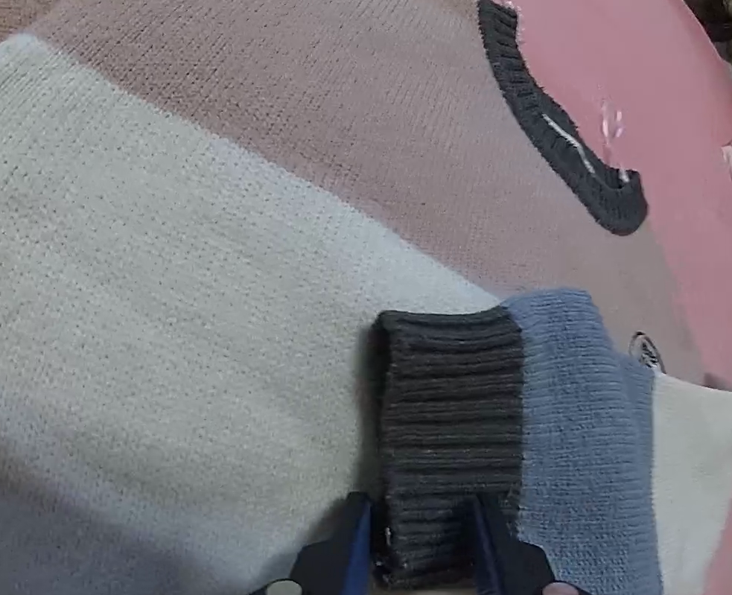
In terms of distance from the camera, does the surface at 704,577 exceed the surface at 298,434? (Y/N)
Y
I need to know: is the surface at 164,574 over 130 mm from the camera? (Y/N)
N
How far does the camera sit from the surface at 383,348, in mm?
About 119 mm from the camera.
